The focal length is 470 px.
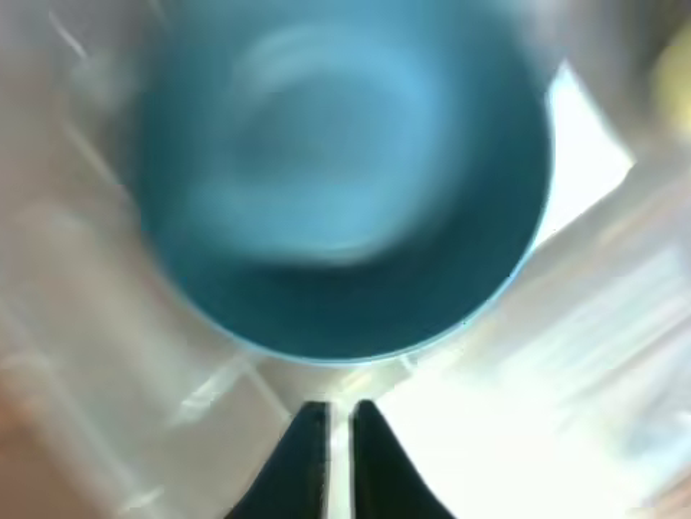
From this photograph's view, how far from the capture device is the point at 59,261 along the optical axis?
277 mm

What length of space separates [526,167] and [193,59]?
192 mm

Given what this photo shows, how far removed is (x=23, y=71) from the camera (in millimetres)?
274

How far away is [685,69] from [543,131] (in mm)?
97

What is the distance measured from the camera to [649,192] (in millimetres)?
288

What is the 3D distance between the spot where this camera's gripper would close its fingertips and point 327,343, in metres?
0.119

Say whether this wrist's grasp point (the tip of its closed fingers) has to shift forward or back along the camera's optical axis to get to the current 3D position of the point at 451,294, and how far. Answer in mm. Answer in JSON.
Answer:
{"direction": "forward", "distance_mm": 129}

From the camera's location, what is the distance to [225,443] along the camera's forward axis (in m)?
0.282

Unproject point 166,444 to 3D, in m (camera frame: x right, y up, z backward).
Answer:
(-0.110, -0.113, -0.281)

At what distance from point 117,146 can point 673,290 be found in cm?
35.0

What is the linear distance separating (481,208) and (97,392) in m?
0.250

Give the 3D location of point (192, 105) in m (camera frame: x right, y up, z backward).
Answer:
(-0.088, 0.088, -0.266)

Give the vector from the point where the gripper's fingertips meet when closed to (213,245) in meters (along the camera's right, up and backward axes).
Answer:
(-0.068, 0.041, -0.159)

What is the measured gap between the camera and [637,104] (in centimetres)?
28.6

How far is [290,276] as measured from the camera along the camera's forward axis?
0.871ft

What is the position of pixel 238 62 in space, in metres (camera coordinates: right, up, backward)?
(-0.064, 0.117, -0.275)

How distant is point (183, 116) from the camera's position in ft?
0.860

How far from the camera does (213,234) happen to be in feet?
0.845

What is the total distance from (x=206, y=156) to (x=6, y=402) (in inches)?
7.71

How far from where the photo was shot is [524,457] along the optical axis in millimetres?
289

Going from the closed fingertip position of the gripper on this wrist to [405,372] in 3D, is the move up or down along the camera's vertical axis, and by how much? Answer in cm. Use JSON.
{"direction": "down", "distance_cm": 3.5}

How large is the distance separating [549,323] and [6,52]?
0.368m
